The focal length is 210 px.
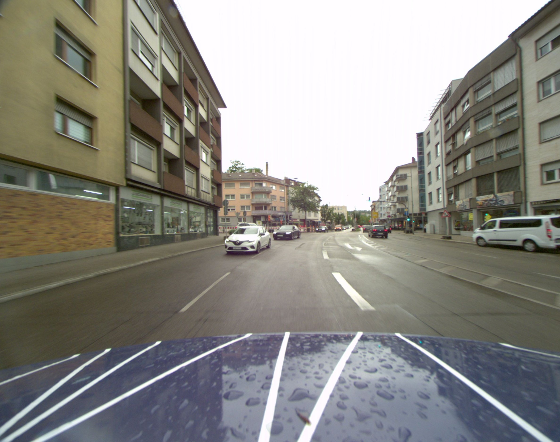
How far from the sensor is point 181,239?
17.2 meters

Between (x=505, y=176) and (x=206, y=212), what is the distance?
26823 millimetres

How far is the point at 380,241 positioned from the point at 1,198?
2150cm

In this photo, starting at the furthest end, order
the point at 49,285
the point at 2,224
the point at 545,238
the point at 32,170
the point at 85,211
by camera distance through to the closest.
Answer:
the point at 545,238
the point at 85,211
the point at 32,170
the point at 2,224
the point at 49,285

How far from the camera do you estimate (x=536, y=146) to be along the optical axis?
14.6 m

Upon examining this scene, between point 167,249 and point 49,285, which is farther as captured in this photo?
point 167,249

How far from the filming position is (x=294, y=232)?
21.9 m

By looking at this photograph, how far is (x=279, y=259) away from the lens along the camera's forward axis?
32.3ft

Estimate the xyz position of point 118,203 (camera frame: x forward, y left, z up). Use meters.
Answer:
(11.25, 8.18, 0.86)

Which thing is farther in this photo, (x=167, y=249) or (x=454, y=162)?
(x=454, y=162)

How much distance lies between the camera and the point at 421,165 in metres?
33.5

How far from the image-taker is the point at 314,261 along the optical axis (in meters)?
9.14

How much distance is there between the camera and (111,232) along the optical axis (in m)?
10.8

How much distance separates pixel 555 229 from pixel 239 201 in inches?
1881

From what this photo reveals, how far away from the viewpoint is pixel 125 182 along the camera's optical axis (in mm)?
11324

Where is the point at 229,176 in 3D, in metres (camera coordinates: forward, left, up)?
(53.57, 12.27, 10.88)

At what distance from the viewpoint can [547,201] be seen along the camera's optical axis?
46.2 ft

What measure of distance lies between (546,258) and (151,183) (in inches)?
836

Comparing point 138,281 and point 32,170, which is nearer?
point 138,281

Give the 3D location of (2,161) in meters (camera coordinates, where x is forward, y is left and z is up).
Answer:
(6.72, 8.21, 1.75)

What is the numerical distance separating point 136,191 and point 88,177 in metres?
3.42

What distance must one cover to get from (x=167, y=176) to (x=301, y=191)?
39.4 meters

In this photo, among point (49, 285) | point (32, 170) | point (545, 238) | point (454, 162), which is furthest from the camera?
point (454, 162)
